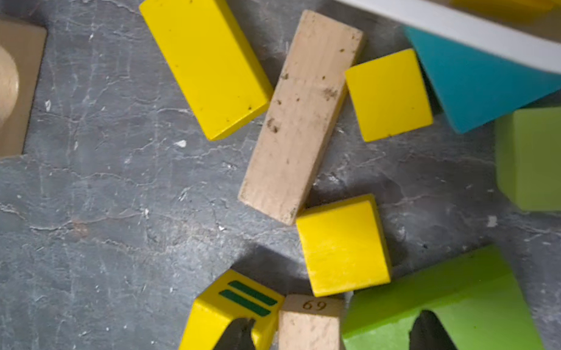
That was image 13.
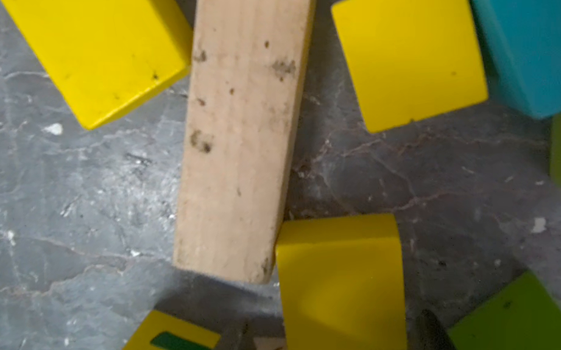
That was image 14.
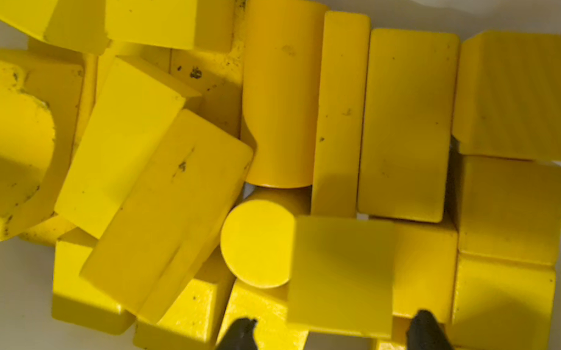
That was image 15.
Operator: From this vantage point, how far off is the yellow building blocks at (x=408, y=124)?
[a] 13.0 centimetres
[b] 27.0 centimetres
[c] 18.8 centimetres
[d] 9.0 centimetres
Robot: [a]
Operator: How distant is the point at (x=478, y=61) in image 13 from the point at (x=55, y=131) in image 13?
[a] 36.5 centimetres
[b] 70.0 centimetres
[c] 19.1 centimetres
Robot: [c]
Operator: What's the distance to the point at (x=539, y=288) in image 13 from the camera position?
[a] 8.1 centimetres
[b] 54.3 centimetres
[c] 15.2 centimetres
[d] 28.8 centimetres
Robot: [c]
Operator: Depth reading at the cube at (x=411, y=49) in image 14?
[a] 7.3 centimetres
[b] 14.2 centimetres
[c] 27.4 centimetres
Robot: [a]
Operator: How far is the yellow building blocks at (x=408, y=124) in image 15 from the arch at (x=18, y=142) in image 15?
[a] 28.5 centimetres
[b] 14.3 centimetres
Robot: [b]
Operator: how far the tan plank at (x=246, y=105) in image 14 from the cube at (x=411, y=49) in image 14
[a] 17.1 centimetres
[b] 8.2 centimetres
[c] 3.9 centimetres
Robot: [c]
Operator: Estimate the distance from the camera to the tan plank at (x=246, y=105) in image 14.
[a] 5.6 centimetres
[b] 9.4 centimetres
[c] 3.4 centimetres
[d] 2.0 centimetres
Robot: [b]
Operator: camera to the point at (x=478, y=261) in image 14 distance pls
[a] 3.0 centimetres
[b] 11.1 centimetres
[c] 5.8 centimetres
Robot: [b]
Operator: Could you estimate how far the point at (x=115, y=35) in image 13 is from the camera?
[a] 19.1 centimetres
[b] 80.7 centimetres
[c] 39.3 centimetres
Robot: [a]
